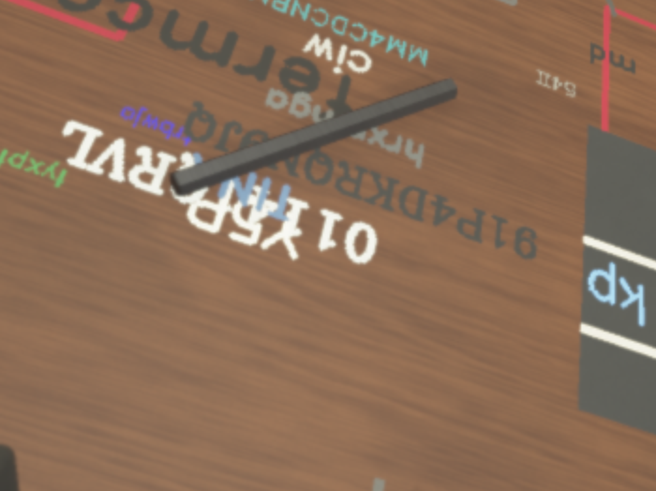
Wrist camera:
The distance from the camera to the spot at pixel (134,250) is 15.6 centimetres.
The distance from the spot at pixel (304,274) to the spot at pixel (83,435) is 5.5 centimetres.
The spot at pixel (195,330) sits 15.3 centimetres from the camera.
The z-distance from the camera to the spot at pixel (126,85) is 17.0 centimetres.
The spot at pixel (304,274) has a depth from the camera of 16.5 centimetres.
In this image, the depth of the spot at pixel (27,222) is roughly 15.1 centimetres.
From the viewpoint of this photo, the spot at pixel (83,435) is 14.0 centimetres away.
